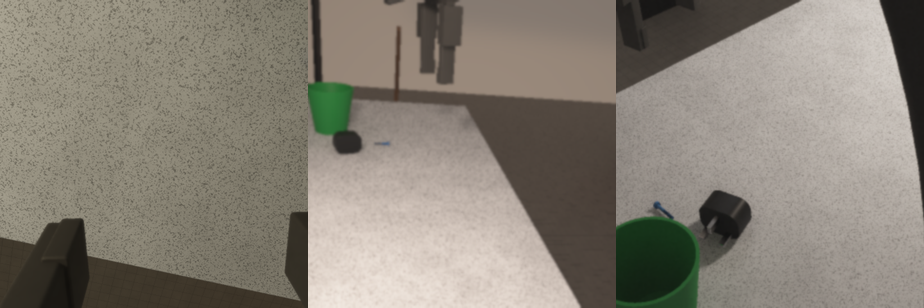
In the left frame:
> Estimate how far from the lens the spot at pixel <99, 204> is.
approximately 28.2 cm
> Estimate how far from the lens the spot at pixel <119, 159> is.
approximately 26.9 cm
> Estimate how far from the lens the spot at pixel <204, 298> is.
approximately 146.0 cm
